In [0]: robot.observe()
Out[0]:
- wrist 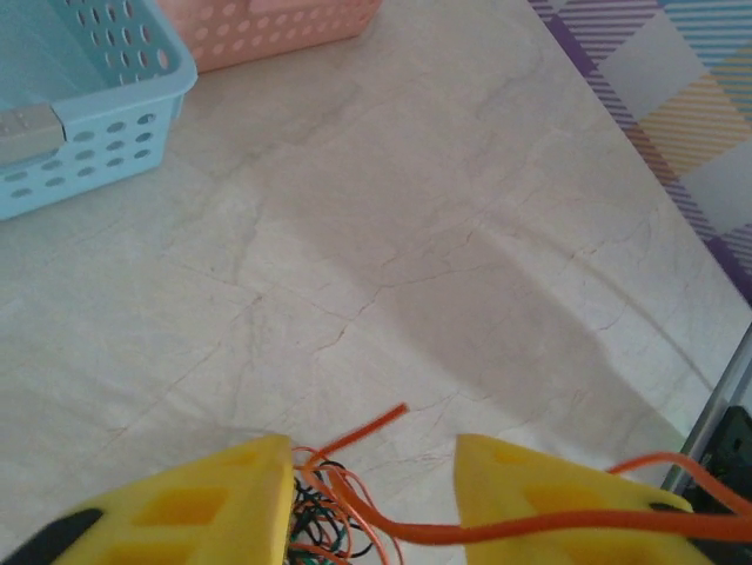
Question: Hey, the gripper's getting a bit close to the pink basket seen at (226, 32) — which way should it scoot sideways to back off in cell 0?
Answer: right

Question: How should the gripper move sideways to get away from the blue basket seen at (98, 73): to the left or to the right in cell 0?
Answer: right

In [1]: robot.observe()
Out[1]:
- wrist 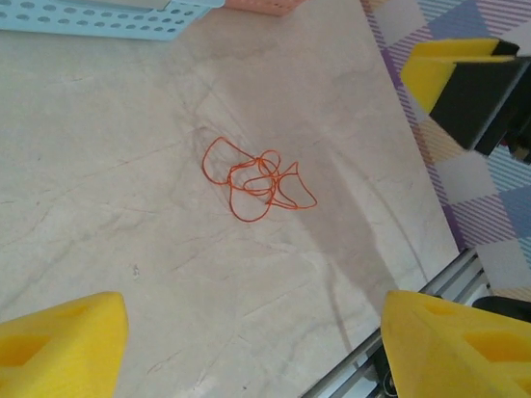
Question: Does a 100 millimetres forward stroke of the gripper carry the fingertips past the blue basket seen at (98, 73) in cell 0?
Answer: nope

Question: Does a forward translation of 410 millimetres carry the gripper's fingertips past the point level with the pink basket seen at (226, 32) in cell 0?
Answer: yep

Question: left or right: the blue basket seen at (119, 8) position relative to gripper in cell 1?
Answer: left

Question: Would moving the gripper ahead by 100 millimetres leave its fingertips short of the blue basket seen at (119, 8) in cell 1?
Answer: yep

